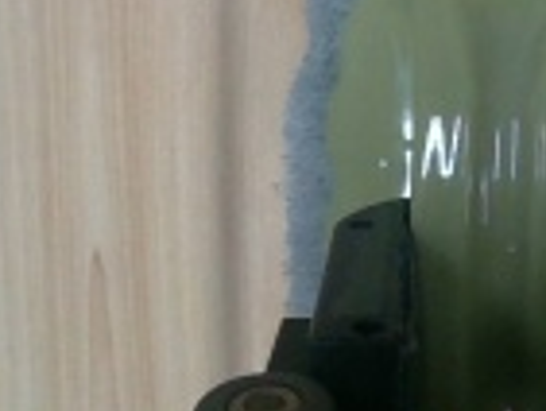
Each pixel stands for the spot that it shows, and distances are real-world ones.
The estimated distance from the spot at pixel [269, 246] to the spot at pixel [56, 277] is 7.4 cm.
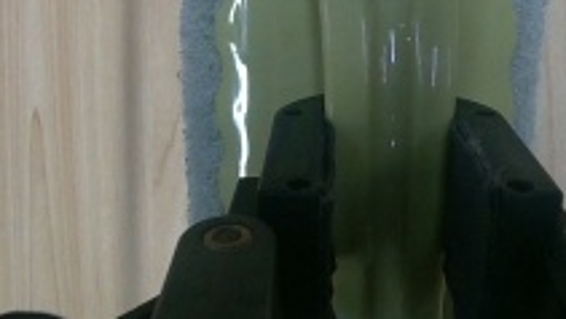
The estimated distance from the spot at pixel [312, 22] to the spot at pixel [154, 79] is 11.6 cm.
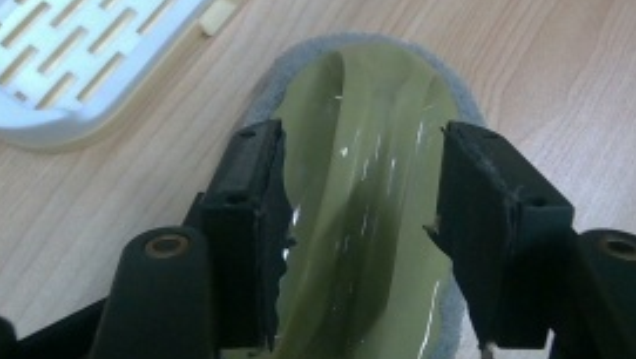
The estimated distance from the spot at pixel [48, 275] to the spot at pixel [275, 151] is 11.8 cm.
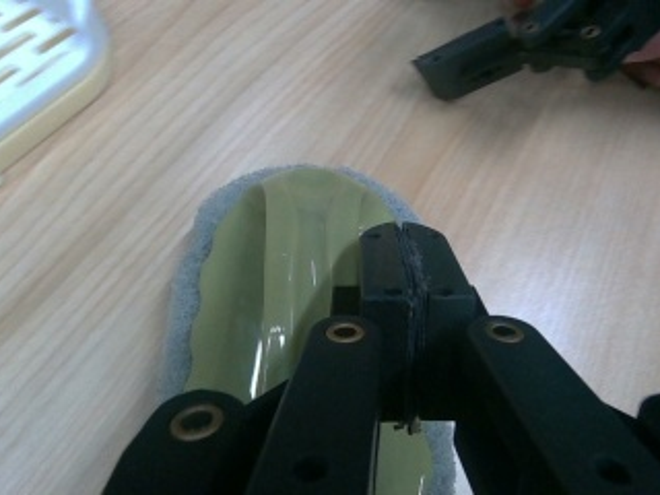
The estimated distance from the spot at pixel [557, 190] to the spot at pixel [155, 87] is 17.3 cm.
